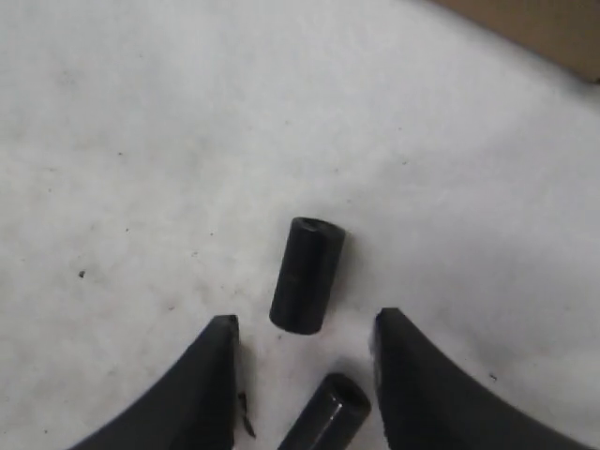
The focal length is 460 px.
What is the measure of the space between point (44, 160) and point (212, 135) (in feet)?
0.186

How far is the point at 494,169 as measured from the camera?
130 mm

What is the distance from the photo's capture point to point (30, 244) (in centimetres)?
15.4

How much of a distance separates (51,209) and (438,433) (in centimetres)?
13.5

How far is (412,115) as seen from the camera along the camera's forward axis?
0.132 meters

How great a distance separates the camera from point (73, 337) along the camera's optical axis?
0.156 meters

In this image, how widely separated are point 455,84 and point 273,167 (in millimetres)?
57

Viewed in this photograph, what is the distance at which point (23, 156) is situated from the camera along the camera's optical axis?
0.151 meters

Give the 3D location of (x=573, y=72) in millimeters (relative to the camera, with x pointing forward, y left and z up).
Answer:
(124, -72, 36)

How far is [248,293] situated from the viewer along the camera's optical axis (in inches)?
5.72

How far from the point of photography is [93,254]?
0.151 metres

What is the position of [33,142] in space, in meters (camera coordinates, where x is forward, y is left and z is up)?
(0.150, 0.088, 0.020)

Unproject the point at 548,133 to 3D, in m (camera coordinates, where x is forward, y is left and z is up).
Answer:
(0.127, -0.067, 0.020)

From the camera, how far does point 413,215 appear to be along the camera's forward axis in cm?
13.5

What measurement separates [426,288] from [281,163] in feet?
0.187

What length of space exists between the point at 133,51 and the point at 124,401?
0.114 meters

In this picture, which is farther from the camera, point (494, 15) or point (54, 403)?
point (54, 403)

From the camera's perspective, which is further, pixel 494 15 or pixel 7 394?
pixel 7 394

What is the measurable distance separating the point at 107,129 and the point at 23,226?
0.044 meters

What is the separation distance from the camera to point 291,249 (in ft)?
0.414
